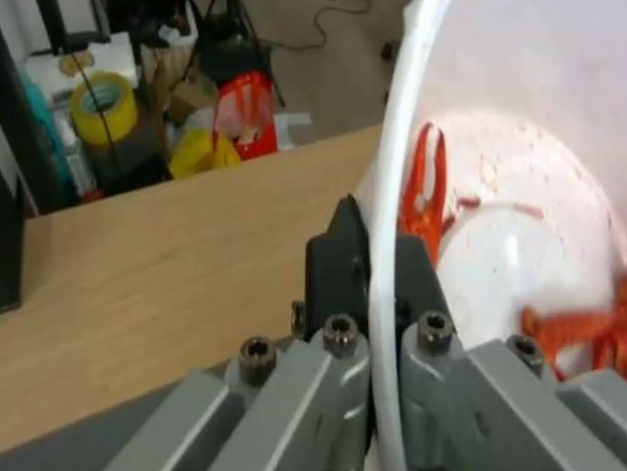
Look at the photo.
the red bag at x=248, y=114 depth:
1.654 m
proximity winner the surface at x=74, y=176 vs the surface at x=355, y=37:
The surface at x=74, y=176
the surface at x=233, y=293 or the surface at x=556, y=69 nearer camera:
The surface at x=556, y=69
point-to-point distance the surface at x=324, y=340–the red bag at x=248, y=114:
1.624 m
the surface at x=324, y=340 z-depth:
0.098 m
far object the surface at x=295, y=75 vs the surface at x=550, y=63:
The surface at x=295, y=75
